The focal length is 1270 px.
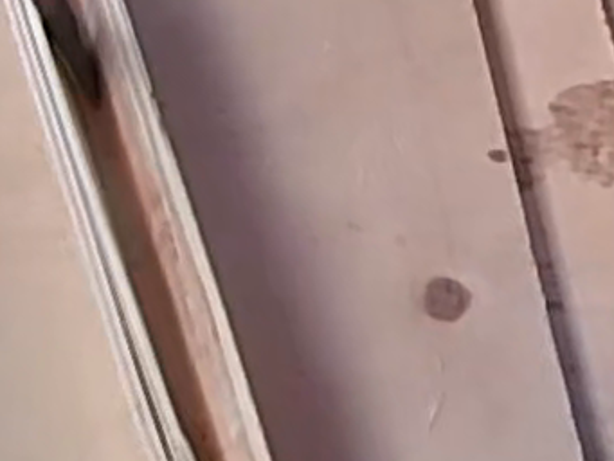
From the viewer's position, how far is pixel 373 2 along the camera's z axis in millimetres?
494

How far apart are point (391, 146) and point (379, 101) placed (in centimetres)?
1.8

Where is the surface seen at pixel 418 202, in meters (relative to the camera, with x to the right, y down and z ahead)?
(0.041, -0.011, 0.477)

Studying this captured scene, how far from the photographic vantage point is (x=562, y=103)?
52.2cm

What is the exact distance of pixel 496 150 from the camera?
0.490 metres

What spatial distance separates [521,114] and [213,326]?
188 mm

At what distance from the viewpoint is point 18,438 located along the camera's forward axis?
43.3cm

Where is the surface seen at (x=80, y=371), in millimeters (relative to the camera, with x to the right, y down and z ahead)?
(-79, 49, 442)

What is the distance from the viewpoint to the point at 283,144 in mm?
474

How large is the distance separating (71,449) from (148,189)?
9.5 cm

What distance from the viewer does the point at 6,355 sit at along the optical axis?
1.439 ft

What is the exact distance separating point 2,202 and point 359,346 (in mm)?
137

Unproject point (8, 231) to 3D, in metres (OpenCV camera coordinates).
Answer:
(-0.106, 0.001, 0.449)

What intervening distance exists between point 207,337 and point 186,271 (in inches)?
0.86

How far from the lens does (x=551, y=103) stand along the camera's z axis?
521 mm

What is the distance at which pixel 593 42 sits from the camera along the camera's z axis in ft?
1.748

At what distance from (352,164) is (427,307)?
2.30 inches

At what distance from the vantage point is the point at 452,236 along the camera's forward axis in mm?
478
